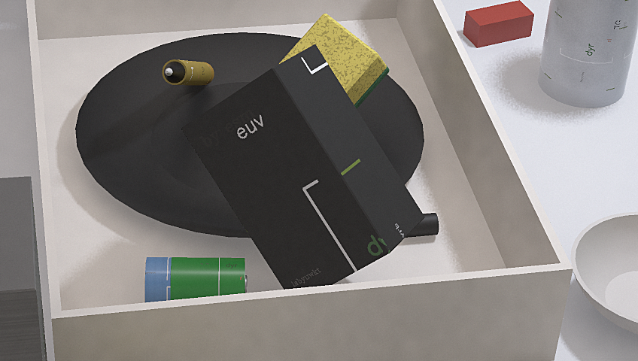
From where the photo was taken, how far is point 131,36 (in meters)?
1.169

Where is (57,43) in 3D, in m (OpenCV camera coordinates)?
(-0.203, -0.106, 1.156)

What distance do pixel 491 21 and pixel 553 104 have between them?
0.094 m

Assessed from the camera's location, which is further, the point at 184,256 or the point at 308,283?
the point at 184,256

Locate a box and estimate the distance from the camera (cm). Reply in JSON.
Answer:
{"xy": [305, 174], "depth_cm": 87.7}

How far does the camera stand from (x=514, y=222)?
949mm

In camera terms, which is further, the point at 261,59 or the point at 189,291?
the point at 261,59

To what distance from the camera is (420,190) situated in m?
1.033

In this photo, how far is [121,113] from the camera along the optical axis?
1069 mm

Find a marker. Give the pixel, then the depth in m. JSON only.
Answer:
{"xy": [187, 73], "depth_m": 1.018}

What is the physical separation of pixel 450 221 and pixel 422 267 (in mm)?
53

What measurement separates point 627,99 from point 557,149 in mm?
92

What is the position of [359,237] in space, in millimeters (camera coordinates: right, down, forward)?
(24, 33, 876)

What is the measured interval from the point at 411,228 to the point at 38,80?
27.5 centimetres

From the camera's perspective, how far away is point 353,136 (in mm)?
903

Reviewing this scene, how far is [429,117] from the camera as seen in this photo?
110.3 centimetres

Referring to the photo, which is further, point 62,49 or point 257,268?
point 62,49

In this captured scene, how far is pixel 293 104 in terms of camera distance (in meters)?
0.866

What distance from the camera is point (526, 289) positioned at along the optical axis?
2.848 ft
